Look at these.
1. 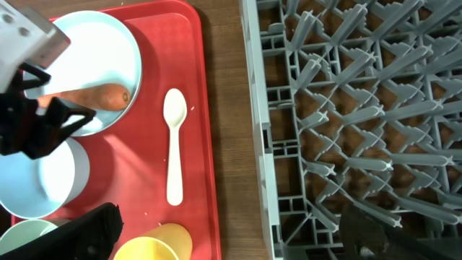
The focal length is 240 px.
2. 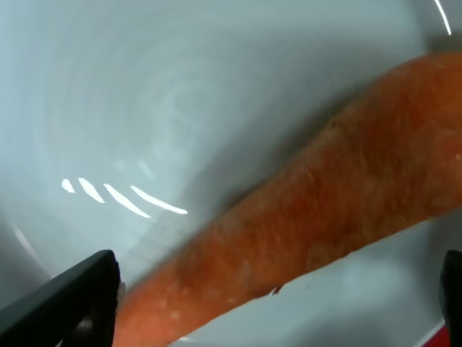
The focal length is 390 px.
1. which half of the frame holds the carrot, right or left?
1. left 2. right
2. right
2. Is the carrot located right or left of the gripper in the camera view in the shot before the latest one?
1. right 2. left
2. left
